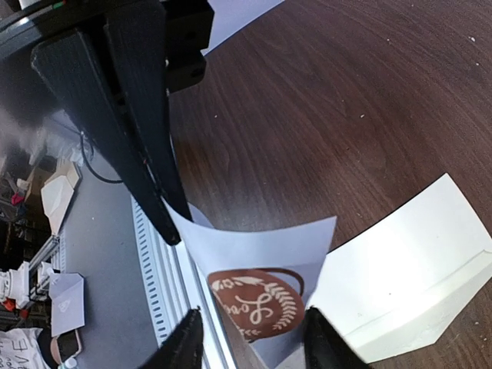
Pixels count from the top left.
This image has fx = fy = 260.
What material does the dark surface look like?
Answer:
Wood
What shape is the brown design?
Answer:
Round
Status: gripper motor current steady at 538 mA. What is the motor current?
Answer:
538 mA
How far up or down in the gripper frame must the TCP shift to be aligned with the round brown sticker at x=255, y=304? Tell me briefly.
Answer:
Approximately 3.5 centimetres up.
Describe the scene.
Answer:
A black gripper holds a curved white piece of paper with a brown patterned design on it. Another folded white paper lies on dark wood, next to a pale strip with markings along its edge. Assorted clutter is visible at the left.
